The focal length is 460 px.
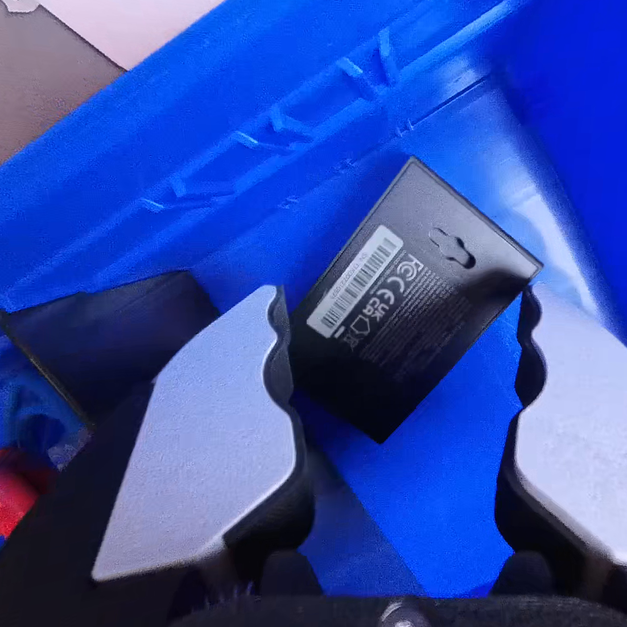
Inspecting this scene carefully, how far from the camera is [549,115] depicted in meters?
0.125

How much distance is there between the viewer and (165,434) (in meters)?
0.085

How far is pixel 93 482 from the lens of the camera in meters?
0.079

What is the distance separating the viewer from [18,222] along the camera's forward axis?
3.22 inches

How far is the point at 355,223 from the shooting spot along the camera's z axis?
16.4 centimetres

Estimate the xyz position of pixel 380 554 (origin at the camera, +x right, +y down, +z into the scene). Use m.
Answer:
(0.032, 0.108, 0.202)

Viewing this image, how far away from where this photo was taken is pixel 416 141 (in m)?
0.151

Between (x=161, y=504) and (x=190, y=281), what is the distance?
11.3 cm

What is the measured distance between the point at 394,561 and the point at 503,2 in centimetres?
21.1

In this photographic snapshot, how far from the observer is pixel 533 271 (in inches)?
4.85

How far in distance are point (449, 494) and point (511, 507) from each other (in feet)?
0.433

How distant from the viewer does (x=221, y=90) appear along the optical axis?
0.071m

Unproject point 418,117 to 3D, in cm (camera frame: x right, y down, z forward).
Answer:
(3.5, -6.2, 14.2)

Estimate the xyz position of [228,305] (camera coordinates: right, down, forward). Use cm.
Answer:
(-2.9, -0.2, 18.5)

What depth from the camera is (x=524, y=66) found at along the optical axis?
0.123 meters
